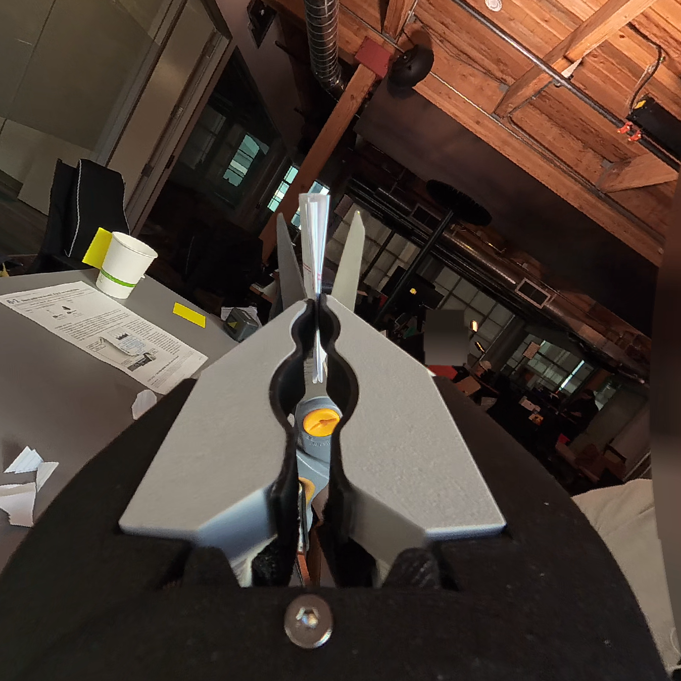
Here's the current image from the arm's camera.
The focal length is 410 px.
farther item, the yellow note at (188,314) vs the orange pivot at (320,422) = the yellow note
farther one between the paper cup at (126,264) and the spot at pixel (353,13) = the spot at pixel (353,13)
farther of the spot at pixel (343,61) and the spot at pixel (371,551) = the spot at pixel (343,61)
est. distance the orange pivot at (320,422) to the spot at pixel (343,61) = 5.08m
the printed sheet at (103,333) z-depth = 0.65m
